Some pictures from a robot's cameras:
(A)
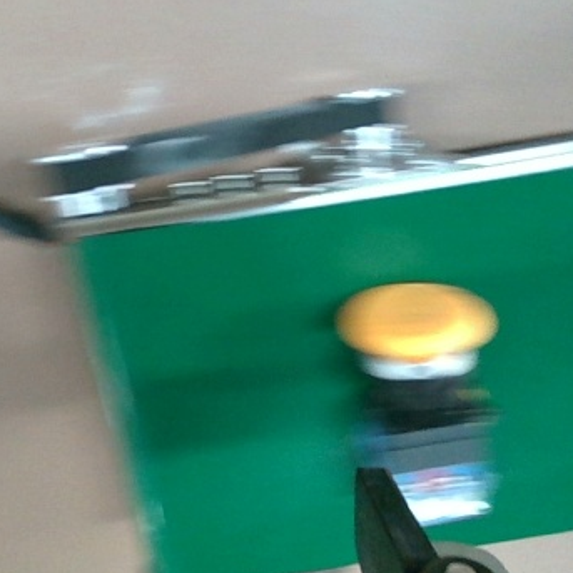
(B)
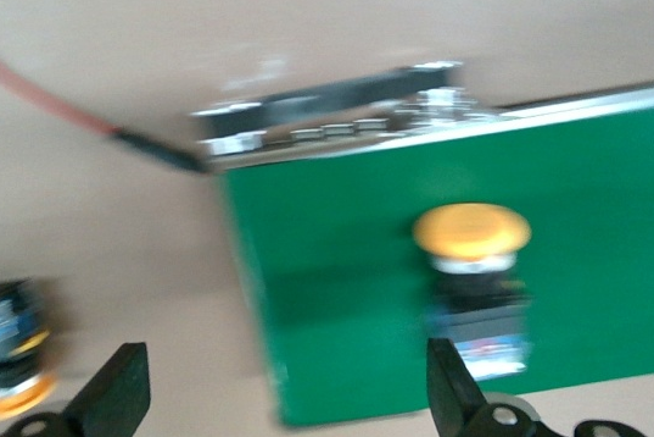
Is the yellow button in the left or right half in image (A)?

right

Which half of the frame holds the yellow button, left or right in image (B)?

right

